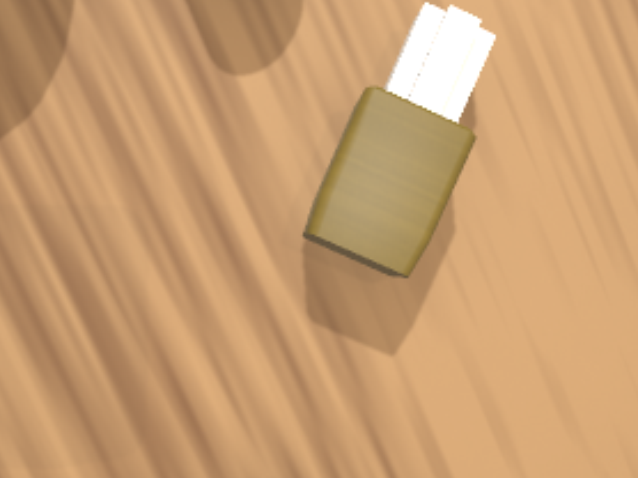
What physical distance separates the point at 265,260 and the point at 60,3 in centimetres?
5.3

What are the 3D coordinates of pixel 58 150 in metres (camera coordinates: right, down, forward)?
(-0.043, -0.014, 0.098)

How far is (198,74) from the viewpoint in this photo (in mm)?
101

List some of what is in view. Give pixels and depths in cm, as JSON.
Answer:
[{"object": "plug", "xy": [402, 148], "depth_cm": 9.0}]

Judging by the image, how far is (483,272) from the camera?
10.4cm

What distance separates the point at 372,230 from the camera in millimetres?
89

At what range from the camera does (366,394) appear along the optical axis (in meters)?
0.10

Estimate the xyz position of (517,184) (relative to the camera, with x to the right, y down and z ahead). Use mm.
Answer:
(33, -8, 106)

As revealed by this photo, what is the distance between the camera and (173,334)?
3.87 inches

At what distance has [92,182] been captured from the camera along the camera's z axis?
98mm

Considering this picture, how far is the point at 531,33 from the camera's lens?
107 mm

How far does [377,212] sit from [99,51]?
0.05 m

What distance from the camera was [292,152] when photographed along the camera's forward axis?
10.2 cm
